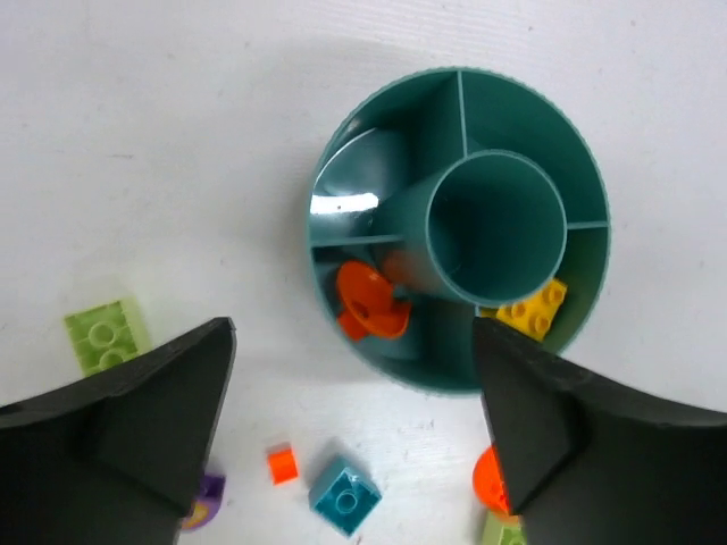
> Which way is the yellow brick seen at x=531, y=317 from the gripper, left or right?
right
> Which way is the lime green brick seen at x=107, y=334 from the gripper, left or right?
left
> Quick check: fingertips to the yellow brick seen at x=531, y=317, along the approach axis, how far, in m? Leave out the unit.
0.044
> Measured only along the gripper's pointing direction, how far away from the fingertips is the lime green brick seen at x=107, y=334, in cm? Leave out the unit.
4.6
